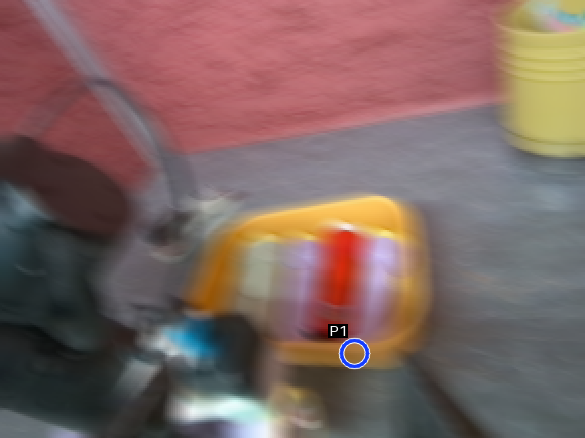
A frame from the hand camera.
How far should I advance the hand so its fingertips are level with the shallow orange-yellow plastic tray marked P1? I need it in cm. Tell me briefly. 11.0 cm more.
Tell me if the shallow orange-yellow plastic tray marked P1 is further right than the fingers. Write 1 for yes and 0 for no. 1
